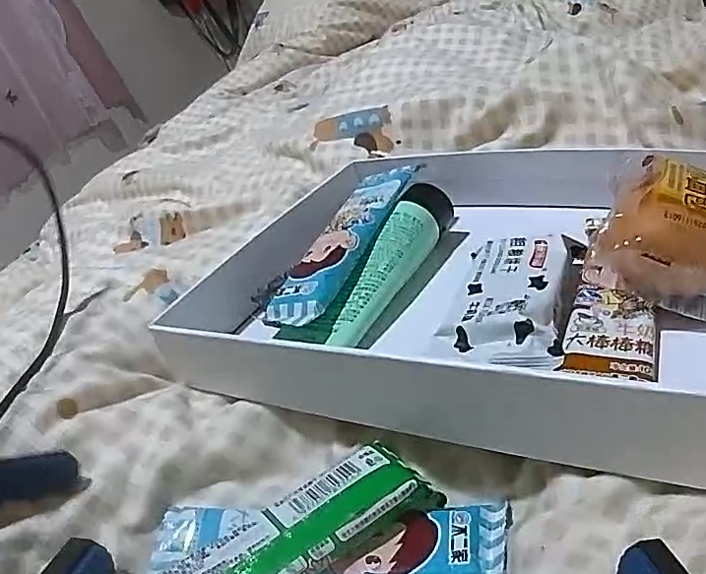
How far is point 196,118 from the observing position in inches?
32.02

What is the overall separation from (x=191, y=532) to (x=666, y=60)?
46.2 centimetres

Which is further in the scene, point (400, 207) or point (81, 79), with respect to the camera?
point (81, 79)

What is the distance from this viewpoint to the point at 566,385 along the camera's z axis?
163 mm

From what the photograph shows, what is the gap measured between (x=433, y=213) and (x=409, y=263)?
1.60 inches

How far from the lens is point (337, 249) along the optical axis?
0.302 m

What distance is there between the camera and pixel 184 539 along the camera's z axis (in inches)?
8.50

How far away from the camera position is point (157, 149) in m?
0.684

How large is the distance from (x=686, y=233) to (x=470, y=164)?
17.6cm

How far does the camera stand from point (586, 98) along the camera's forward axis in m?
0.364

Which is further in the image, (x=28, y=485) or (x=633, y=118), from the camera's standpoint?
(x=633, y=118)

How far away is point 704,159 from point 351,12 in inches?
30.44

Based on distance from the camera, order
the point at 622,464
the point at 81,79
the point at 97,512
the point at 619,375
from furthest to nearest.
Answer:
the point at 81,79 > the point at 97,512 > the point at 619,375 > the point at 622,464

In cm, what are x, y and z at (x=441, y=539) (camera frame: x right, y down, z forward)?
(3.0, 8.4, 19.0)

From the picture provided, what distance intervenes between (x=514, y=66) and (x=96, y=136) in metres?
1.563

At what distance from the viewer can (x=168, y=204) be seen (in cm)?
47.0

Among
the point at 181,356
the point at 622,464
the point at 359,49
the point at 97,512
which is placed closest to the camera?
the point at 622,464

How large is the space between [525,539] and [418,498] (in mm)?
47

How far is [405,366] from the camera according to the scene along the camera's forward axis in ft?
0.646

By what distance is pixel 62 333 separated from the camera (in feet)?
0.956

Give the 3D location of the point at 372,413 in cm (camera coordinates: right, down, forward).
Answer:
(0.7, 4.7, 22.3)

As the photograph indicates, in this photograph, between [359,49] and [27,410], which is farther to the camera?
[359,49]

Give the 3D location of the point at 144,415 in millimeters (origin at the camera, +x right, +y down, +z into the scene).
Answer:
(-95, 57, 260)
